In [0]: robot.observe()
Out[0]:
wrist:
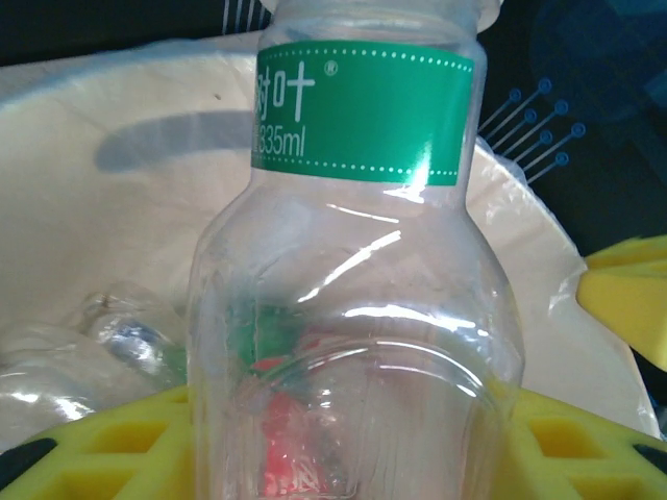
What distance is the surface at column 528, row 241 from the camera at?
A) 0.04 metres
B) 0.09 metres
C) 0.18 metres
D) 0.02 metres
C)
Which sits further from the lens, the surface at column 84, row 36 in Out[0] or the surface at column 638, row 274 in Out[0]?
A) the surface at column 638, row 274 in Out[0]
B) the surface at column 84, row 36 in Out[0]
B)
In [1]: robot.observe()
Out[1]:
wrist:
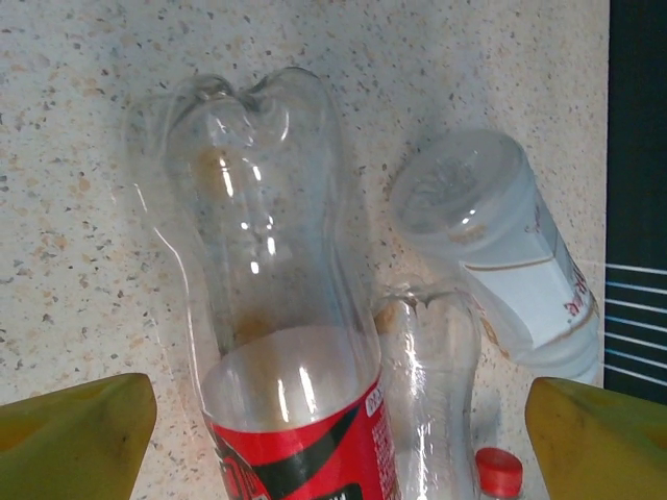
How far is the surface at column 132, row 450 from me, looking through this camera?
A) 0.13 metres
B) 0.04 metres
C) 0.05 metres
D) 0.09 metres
D)
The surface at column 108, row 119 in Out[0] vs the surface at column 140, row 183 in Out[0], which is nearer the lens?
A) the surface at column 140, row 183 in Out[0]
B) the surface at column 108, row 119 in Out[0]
B)
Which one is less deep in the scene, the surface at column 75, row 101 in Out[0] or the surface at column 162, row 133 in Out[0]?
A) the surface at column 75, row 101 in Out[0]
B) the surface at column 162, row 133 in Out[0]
A)
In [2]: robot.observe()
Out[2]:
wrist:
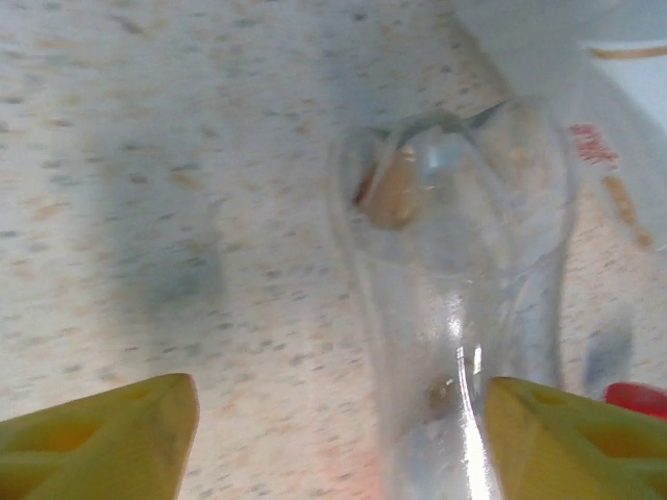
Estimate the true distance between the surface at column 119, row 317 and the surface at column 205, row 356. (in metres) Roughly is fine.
0.03 metres
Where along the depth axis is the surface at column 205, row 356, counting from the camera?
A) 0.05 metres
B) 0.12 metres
B)
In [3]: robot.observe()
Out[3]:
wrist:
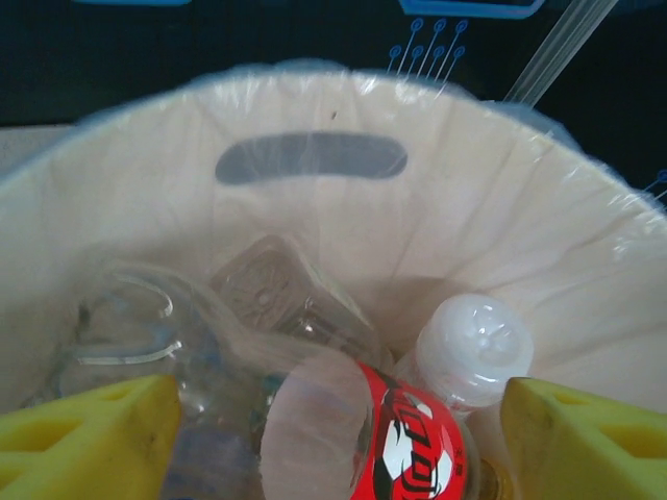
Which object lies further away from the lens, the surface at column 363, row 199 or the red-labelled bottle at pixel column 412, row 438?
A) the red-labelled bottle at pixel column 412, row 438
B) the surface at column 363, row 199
B)
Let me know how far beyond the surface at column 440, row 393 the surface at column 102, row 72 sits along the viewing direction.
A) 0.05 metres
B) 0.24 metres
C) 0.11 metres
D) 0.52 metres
B)
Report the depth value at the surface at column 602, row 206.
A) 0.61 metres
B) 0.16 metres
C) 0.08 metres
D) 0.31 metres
B)
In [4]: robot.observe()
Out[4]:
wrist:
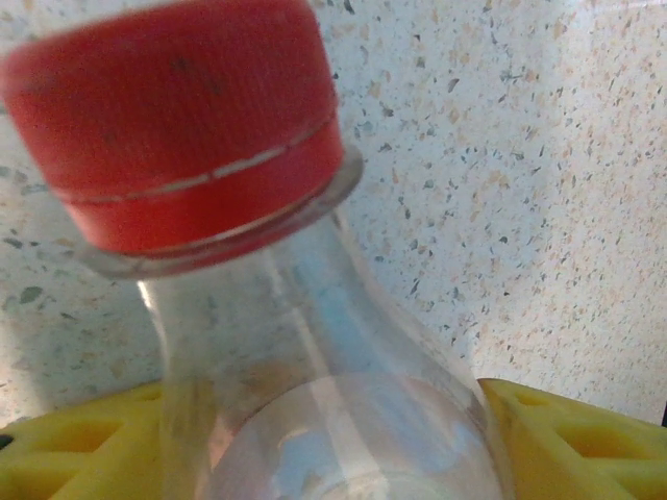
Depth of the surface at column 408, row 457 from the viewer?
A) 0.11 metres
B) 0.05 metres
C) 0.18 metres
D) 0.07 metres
D)
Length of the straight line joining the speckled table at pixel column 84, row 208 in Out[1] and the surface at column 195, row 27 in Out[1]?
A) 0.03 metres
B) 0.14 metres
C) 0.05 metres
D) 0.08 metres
D)
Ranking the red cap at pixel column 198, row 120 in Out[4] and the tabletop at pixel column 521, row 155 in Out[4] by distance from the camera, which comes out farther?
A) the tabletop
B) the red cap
A)
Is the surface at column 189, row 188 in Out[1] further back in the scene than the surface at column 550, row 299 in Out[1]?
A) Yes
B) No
B)
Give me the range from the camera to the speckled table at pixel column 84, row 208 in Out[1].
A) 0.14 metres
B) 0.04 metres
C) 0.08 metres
A)
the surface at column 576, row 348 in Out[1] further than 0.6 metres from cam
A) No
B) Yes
A)
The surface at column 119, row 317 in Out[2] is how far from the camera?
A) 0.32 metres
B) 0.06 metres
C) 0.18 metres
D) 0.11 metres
D)
